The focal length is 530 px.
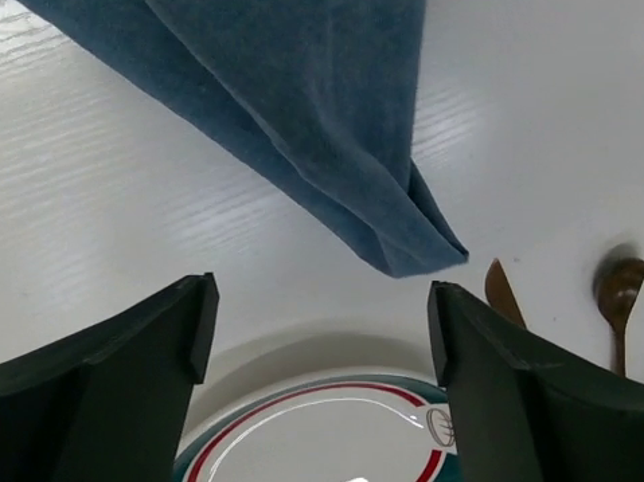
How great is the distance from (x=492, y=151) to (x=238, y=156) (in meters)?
0.116

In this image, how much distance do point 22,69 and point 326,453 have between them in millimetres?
260

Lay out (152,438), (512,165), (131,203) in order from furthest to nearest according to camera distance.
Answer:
1. (512,165)
2. (131,203)
3. (152,438)

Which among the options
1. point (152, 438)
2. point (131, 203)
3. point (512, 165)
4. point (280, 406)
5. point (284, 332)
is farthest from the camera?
point (280, 406)

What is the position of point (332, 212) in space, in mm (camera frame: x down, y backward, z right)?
(-12, -221, 5)

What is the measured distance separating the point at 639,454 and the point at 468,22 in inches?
7.45

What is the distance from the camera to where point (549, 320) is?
318mm

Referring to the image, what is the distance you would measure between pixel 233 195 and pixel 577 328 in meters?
0.240

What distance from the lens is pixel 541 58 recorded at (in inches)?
8.61

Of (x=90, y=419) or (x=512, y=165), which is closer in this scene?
(x=90, y=419)

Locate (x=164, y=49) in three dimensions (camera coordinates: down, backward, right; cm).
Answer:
(-6.2, -17.0, -5.0)

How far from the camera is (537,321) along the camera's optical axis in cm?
31.6

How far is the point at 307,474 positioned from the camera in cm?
33.2

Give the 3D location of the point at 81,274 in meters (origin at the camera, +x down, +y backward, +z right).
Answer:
(0.014, -0.219, -0.098)

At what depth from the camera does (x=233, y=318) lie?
25.1cm

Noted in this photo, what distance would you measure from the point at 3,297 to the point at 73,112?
0.085 m

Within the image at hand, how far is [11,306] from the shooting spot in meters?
0.219

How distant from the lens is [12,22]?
0.166 m

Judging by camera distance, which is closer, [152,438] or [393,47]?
[152,438]

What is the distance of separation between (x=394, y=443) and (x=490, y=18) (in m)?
0.259

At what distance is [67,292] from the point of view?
0.222 meters

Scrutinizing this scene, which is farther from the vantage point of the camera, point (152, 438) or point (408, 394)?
point (408, 394)

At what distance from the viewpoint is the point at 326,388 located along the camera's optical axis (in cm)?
28.8
